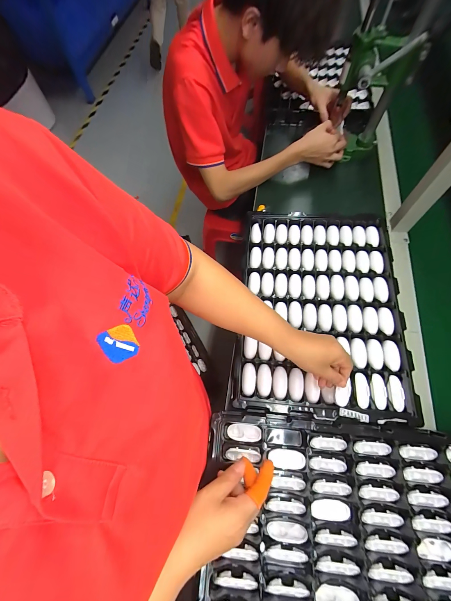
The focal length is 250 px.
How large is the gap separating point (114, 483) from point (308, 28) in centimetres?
84.2

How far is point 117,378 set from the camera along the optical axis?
0.552ft

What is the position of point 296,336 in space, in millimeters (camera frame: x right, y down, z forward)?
(108, 55, 381)

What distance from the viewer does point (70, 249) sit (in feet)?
0.487

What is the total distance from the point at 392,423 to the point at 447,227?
112.0cm

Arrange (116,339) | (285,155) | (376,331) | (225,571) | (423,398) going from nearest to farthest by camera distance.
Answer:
1. (116,339)
2. (225,571)
3. (423,398)
4. (376,331)
5. (285,155)

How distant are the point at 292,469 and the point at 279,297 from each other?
0.319 metres

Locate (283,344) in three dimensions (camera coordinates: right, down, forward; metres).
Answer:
(0.088, 0.066, 0.376)

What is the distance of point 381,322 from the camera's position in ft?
1.692

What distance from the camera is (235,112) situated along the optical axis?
2.463ft

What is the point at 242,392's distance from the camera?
0.491m

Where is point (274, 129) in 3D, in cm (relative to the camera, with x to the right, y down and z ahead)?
(16.8, -58.9, 85.9)

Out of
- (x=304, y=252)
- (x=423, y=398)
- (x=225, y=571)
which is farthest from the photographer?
(x=304, y=252)

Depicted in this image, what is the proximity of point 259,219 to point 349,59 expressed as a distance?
1.341 feet

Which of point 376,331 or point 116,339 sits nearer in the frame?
point 116,339

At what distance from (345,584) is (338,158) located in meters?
0.881

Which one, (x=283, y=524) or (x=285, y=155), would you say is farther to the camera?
(x=285, y=155)

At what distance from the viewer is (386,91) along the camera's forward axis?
0.612m

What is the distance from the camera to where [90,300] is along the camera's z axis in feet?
0.516

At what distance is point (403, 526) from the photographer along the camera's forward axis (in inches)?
14.69

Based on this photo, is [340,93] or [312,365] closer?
[312,365]

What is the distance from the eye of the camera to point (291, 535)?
37.5 cm

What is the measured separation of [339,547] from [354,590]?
0.156 feet
